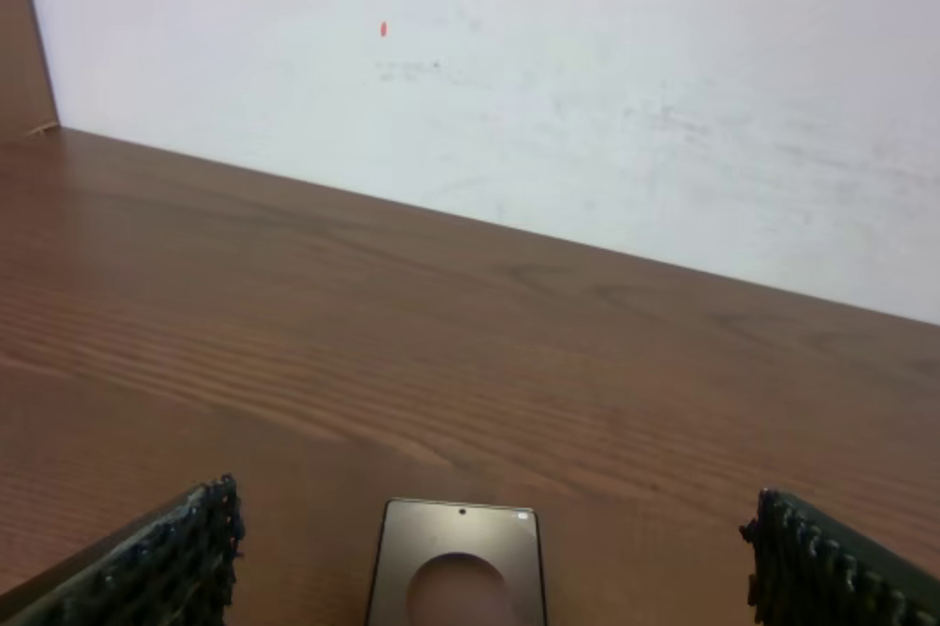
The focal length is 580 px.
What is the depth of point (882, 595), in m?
0.064
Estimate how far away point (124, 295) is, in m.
0.393
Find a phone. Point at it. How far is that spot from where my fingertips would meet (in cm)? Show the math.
Where the fingertips would meet: at (502, 520), depth ~ 9.5 cm
Phone: at (459, 565), depth ~ 27.1 cm
Ahead = object depth - fingertip depth = 27.1 - 9.5 = 17.6 cm
Right of the fingertips ~ -2.2 cm
Down from the fingertips ~ 8.3 cm
Distance = sqrt(ahead**2 + right**2 + down**2) = sqrt(17.6**2 + (-2.2)**2 + 8.3**2) = 19.6 cm
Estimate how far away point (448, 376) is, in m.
0.387
